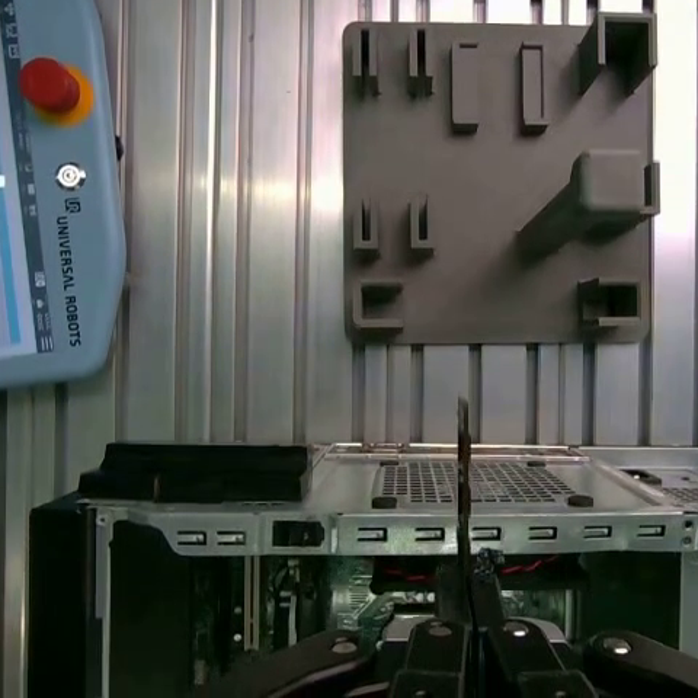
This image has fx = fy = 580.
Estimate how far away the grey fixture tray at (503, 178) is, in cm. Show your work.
Actual size: about 20.1 cm
Edges: (345, 181), (657, 176)
Size in pixels = sqrt((657 - 345)^2 + (181 - 176)^2) = 312 px
Depth = focal length * actual size / size in pixels = 580 * 20.1 / 312 = 37.4 cm
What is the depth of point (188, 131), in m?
0.38
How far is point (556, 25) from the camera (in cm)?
39.0
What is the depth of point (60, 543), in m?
0.21
